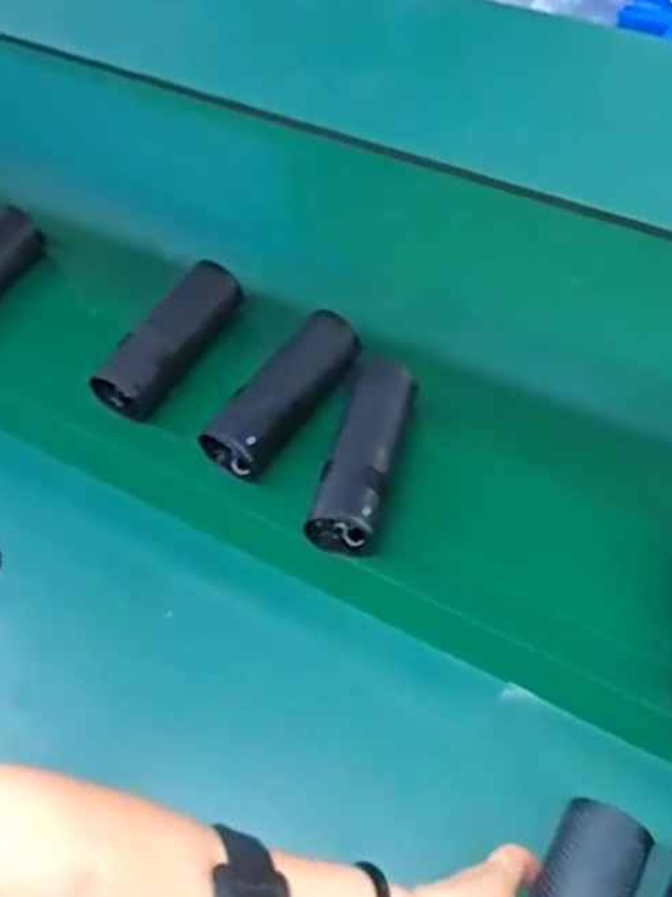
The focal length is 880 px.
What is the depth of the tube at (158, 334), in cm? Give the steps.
Endpoints: (223, 268), (111, 409)
True size ≈ 16.6 cm
Size in pixels = √((223 - 111)² + (409 - 268)²) = 180 px
Depth = focal length × true size / size in pixels = 880 × 16.6 / 180 = 81.2 cm
